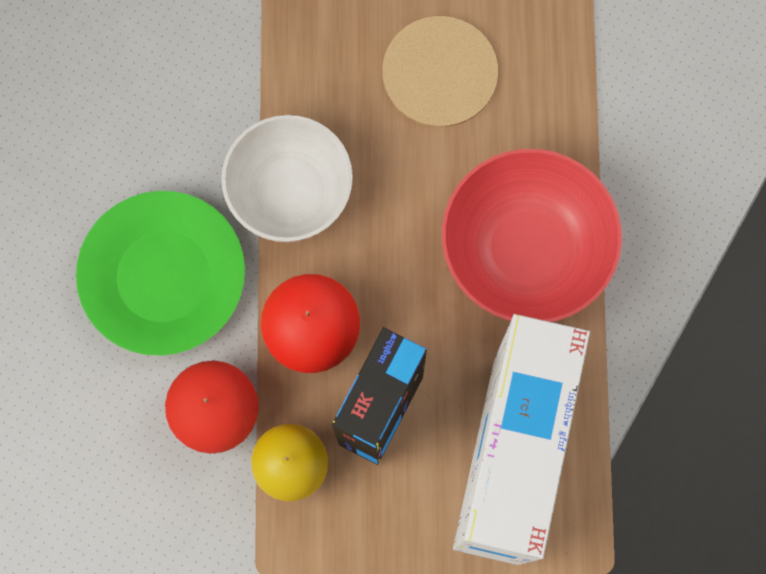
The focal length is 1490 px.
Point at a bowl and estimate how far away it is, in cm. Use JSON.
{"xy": [286, 178], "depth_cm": 129.2}
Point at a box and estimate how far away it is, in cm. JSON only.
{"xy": [522, 441], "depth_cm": 103.5}
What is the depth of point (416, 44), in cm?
131.6
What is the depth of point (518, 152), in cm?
125.1
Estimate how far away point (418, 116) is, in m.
1.30
